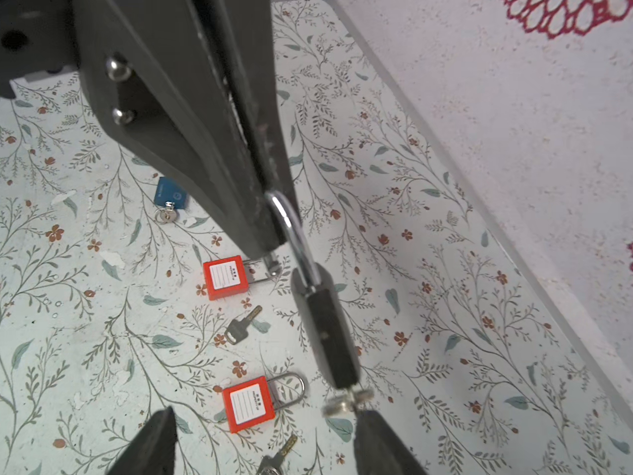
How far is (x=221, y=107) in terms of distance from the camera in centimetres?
8.3

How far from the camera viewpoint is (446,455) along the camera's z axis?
15.26 inches

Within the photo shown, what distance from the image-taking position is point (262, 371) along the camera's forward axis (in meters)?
0.358

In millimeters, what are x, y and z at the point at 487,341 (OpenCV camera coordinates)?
(215, 126, 468)

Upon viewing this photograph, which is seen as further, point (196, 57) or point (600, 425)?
point (600, 425)

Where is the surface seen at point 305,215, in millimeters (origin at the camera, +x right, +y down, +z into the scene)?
(-19, -29, 462)

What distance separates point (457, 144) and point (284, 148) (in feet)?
1.952

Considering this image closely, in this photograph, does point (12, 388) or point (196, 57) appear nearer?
point (196, 57)

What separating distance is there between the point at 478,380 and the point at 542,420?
8.6cm

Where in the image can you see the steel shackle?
(287, 223)

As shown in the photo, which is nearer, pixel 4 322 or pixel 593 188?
pixel 4 322

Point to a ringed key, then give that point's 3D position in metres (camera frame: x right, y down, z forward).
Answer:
(276, 465), at (-0.042, 0.210, 0.325)

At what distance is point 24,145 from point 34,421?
0.308 m

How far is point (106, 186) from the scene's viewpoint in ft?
1.264

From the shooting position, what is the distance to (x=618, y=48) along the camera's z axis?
1.419 feet

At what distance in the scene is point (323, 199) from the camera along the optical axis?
48.3cm

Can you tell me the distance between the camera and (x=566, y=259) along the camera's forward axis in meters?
0.541

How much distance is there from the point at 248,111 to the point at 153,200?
14.37 inches

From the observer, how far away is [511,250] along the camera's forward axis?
55.5 centimetres
